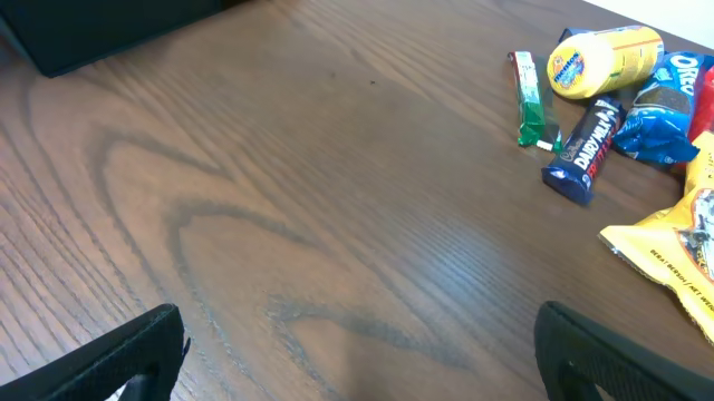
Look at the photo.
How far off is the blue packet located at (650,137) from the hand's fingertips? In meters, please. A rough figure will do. Roughly 0.31 m.
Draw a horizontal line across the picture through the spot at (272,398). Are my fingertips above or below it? Above.
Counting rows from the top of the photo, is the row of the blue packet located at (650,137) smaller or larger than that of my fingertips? Smaller.
